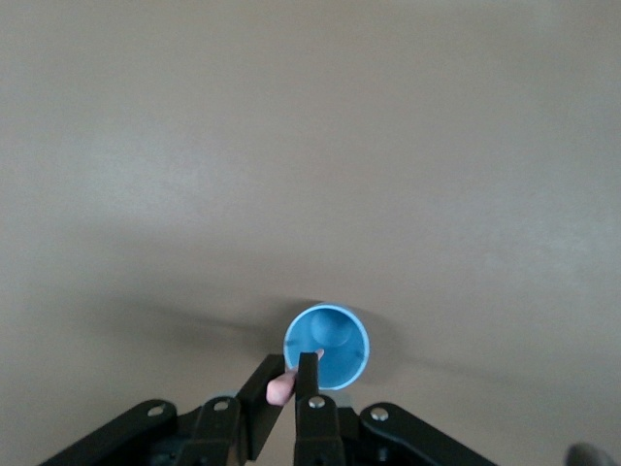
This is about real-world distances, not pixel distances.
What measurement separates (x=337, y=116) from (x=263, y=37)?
14.2 cm

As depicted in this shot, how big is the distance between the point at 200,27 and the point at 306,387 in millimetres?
499

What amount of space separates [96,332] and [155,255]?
12.7 centimetres

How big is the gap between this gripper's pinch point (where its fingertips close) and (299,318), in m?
0.234

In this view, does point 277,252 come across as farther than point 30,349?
No

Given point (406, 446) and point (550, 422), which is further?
point (550, 422)

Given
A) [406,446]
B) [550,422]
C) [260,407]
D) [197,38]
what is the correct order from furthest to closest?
[197,38] > [550,422] > [260,407] > [406,446]

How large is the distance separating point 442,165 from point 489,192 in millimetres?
62

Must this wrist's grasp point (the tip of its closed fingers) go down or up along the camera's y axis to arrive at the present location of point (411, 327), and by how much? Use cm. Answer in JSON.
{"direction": "down", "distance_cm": 4.9}

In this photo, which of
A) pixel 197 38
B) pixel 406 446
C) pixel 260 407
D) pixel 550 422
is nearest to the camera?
pixel 406 446

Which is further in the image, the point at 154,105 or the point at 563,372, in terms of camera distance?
the point at 154,105

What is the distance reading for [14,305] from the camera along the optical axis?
0.494 m

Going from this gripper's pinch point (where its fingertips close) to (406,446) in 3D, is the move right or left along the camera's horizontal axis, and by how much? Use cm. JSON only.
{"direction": "right", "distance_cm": 3.5}

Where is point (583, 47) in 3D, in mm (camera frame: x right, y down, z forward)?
(313, -217, 431)

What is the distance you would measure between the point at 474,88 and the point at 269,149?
0.257 m

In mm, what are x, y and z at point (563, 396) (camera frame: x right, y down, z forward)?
(281, 182, 417)

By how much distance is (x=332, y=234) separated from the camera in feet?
1.485

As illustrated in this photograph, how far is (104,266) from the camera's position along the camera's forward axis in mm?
482

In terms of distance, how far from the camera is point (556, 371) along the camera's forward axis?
1.374ft

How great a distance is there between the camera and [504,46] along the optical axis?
1.446ft

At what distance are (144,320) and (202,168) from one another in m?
0.207

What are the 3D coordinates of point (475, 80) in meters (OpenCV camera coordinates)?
(0.194, -0.183, 0.443)

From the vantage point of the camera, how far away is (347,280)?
1.471ft

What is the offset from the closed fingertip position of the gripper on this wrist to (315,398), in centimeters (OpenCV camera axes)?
(1.2, -0.8, -4.5)

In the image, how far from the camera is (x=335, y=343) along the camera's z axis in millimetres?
436

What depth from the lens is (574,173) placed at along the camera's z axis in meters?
0.426

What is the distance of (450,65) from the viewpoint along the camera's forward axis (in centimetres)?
44.6
